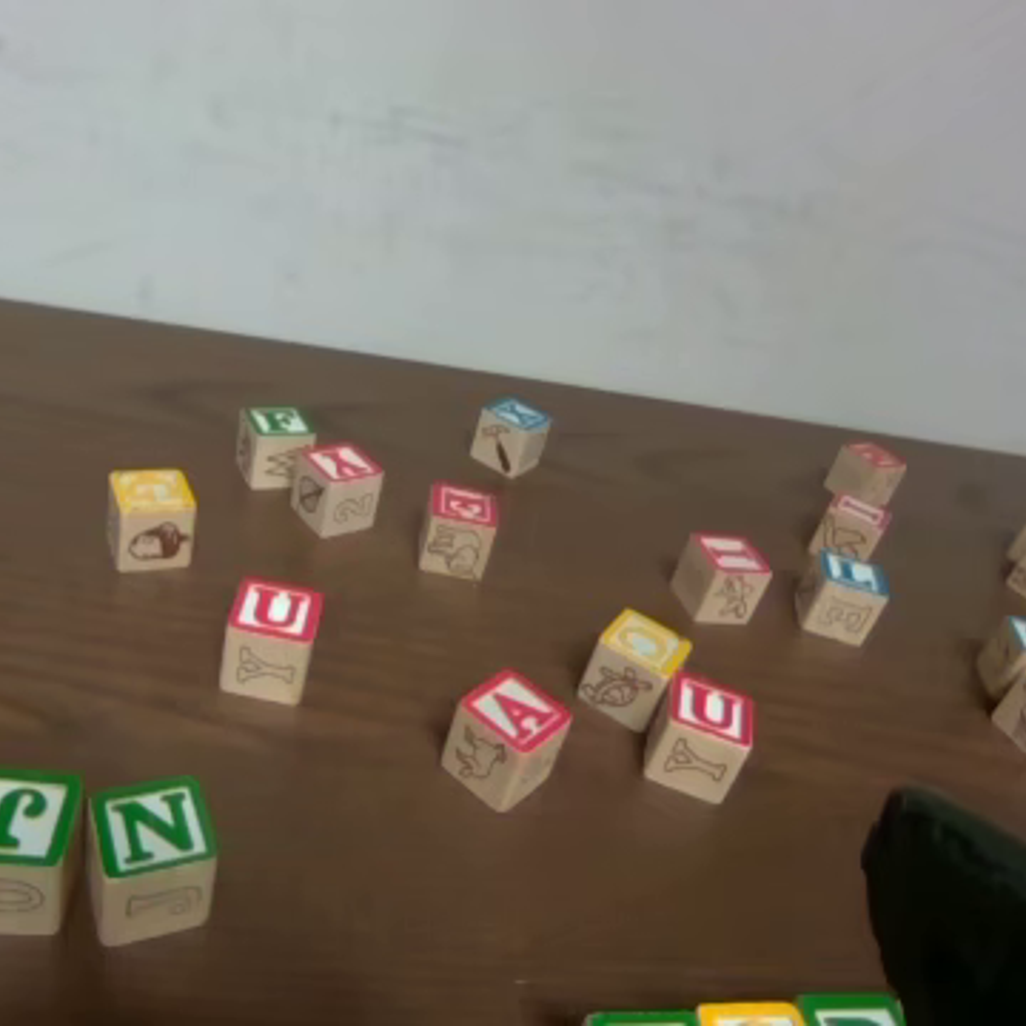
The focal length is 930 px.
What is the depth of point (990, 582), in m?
0.526
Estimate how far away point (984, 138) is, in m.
0.579
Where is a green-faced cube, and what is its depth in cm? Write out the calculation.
Position in the image: (21, 802)
Edges: (21, 770), (21, 933)
Apparent span = 933 - 770 = 163 px
True span ~ 4.2 cm
Distance from the camera = focal length * true span / apparent span = 930 * 4.2 / 163 = 24.0 cm
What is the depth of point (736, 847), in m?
0.321
